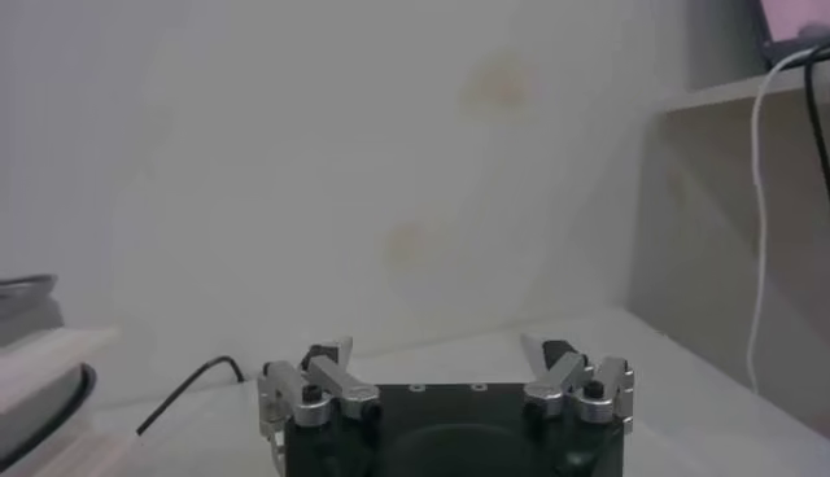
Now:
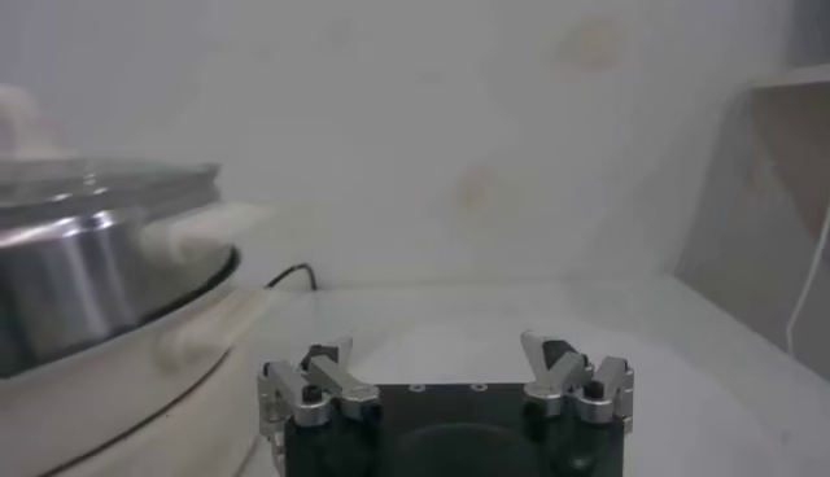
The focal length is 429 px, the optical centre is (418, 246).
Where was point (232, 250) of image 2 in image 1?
[81, 380]
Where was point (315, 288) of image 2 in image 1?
[242, 379]
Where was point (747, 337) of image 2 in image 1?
[709, 378]
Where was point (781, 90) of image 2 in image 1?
[692, 111]
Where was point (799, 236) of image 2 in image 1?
[739, 252]
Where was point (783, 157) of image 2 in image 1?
[708, 176]
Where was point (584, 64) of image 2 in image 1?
[496, 105]
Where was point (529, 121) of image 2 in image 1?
[449, 169]
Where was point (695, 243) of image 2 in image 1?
[641, 272]
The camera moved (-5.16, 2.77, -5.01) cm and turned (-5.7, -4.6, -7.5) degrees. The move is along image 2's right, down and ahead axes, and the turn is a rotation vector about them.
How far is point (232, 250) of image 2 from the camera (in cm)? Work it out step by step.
In image 1: (81, 380)
Lens distortion: small
Without the rotation = (81, 380) rotated by (5.7, 4.6, 7.5) degrees = (129, 289)
Disparity in x = 129 - 232 = -103 px
Pixels from centre = 129 - 418 = -289 px
Depth = (focal length * move right - pixels from centre * move ahead) / disparity = (429 * (-5.16) - (-289) * (-5.01)) / (-103) = (-2213.64 - 1447.89) / (-103) = -3661.53 / (-103) = 35.5 cm
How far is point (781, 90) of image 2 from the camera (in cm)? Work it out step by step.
In image 1: (692, 111)
Lens distortion: small
Without the rotation = (692, 111) rotated by (5.7, 4.6, 7.5) degrees = (774, 96)
Disparity in x = 774 - 781 = -7 px, too small to triangulate
Depth by eye: about 55.1 cm
